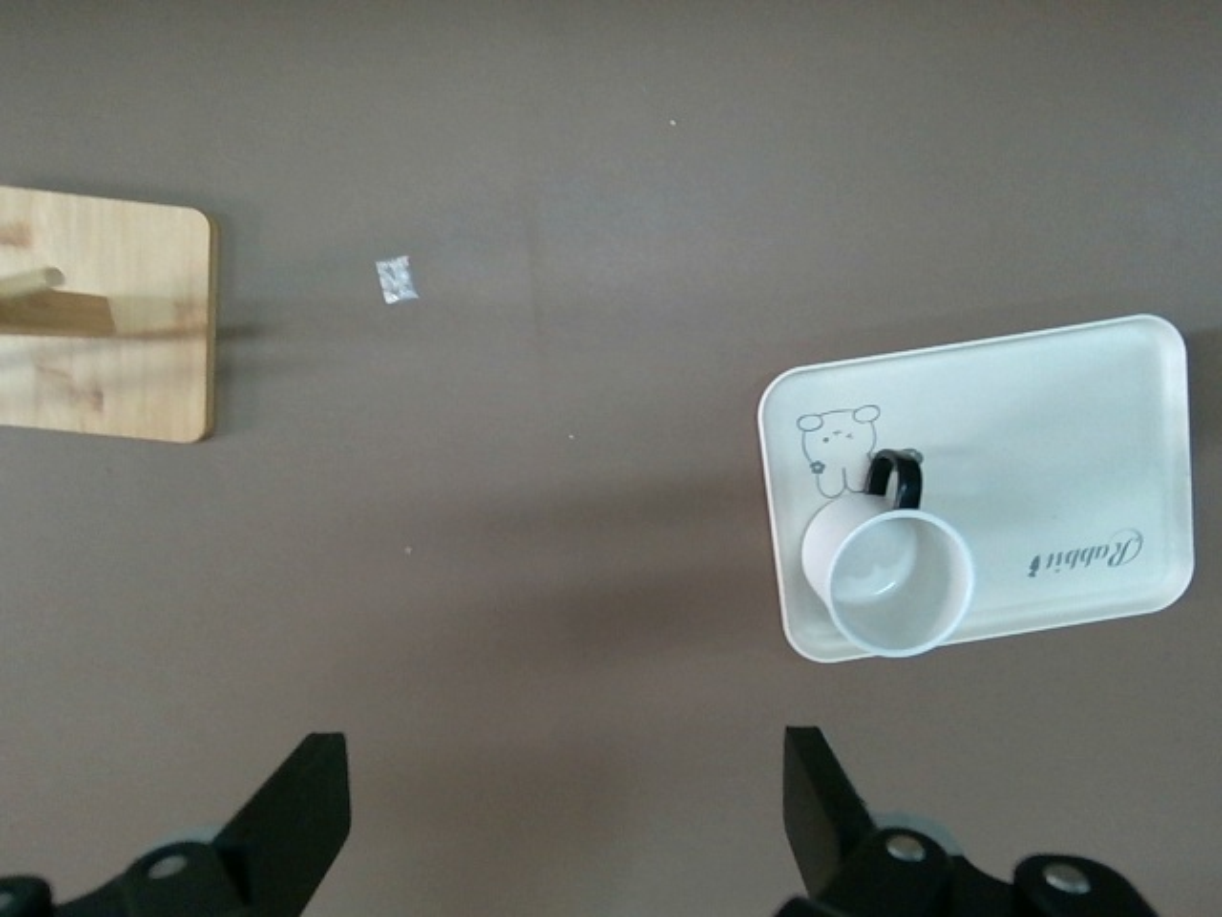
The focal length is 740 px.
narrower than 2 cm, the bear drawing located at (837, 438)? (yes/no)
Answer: no
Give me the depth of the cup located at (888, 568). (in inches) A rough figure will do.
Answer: 21 in
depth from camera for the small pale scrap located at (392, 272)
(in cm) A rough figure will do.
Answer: 51 cm
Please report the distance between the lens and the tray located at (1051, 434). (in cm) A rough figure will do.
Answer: 53 cm
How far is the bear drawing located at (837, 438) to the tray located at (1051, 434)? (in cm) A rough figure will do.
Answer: 16 cm
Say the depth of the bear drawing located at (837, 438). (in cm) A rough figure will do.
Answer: 53 cm
